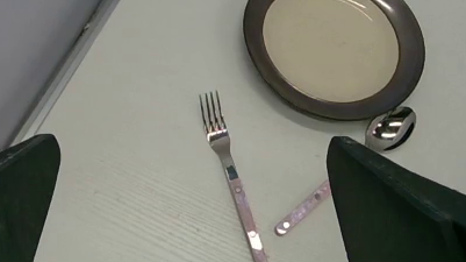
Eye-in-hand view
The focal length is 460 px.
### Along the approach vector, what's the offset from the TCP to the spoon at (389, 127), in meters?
~0.209 m

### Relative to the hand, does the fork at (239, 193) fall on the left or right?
right

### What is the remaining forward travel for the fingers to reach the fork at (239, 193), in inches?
~5.4 in

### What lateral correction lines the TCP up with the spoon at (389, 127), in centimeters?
right by 20.5 cm

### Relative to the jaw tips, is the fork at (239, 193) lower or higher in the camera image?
lower

